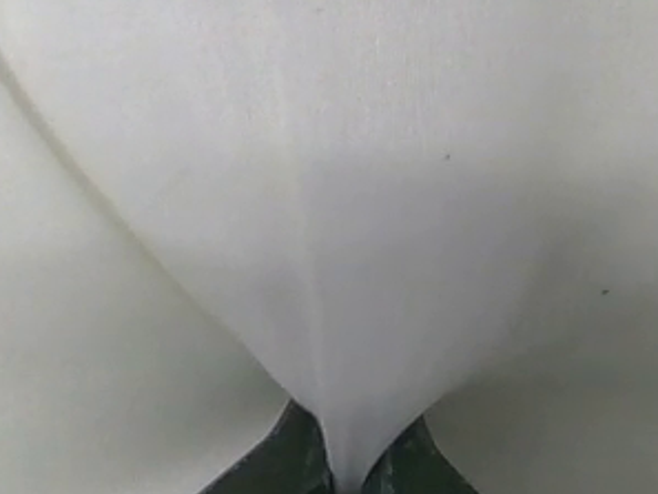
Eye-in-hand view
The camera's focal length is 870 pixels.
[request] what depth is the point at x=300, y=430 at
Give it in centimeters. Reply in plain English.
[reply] The point at x=300, y=430 sits 11.2 centimeters from the camera.
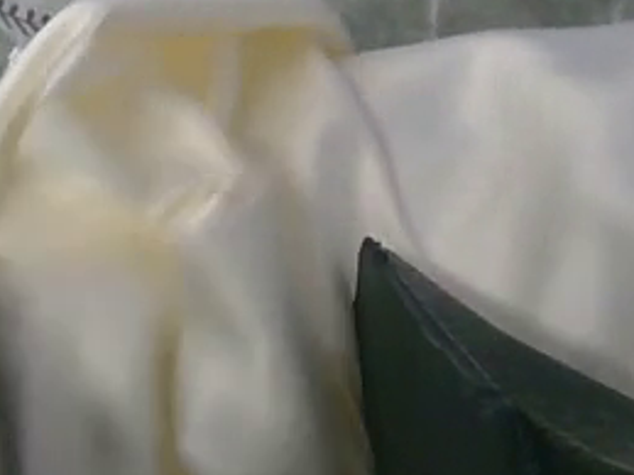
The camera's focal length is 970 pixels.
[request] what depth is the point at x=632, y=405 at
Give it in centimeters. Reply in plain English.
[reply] The point at x=632, y=405 sits 9.3 centimeters from the camera.
